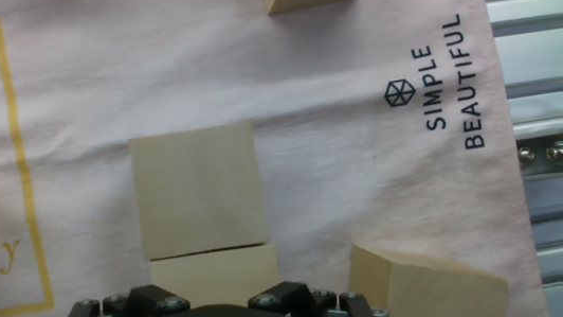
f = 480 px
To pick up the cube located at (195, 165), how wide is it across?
approx. 5.8 centimetres
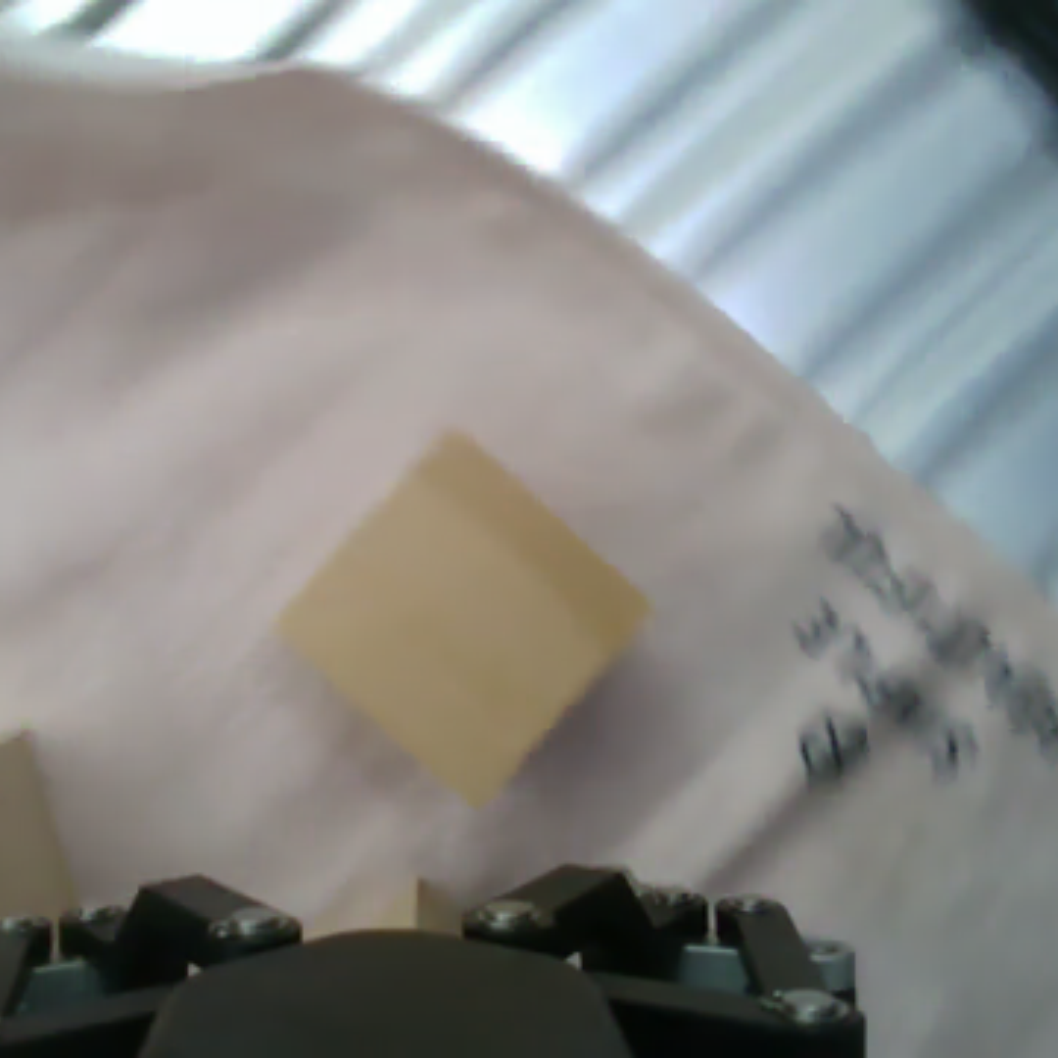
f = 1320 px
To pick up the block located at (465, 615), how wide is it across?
approx. 5.8 centimetres
